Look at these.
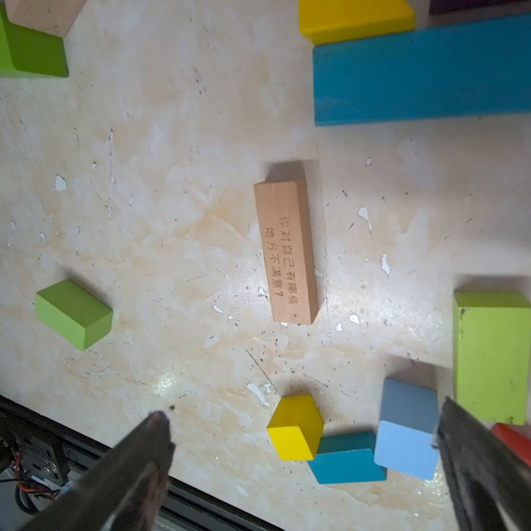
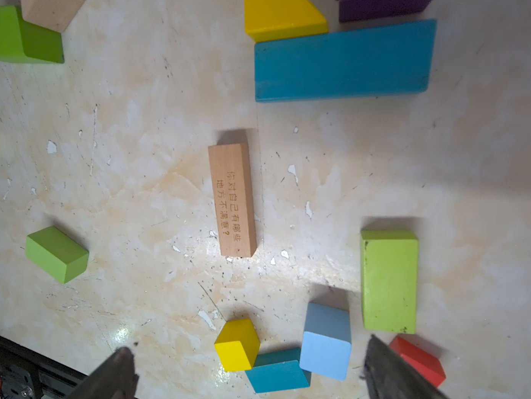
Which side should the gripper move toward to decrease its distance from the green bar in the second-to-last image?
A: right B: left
A
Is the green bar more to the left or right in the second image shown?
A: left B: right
B
